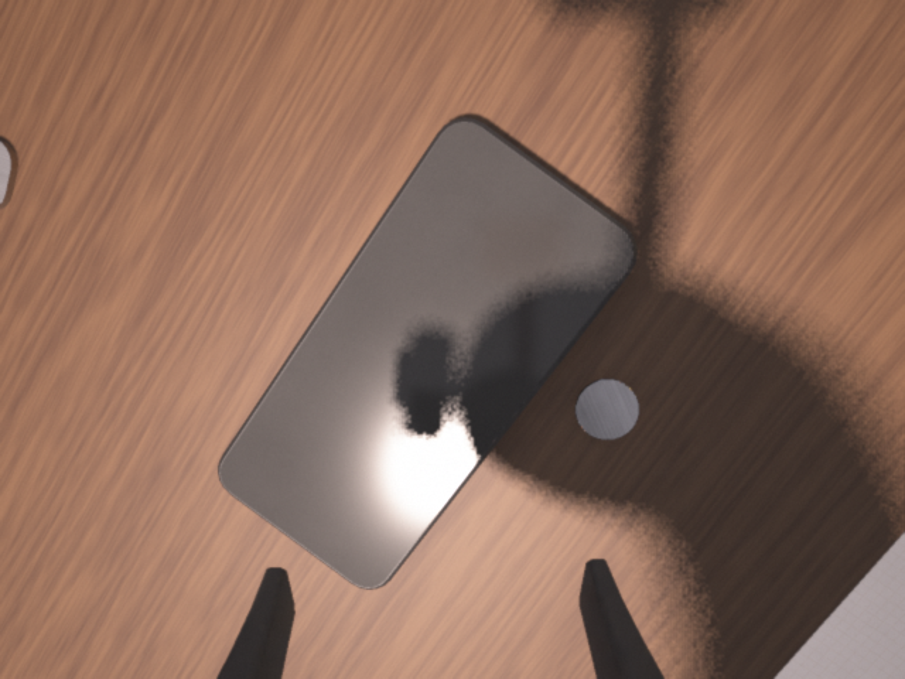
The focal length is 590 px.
Tool tip moves 5 cm along its heading. Still short of the coin seen at [607, 409] afterwards?

yes

I need to line up with point [260, 217]. How far sideways, in cm?

left 6.0 cm

In this image, is point [297, 592] less than 22 cm from the tips of the fingers?

yes

how much to nudge the hand left or right for the phone seen at [426, 352]
Give it in cm.

left 0.3 cm

Tell me the sideways offset of the coin seen at [607, 409] relative to the end effector. Give it in cm.

right 5.8 cm

what sideways move puts the gripper in line with point [51, 657], in cm?

left 16.0 cm

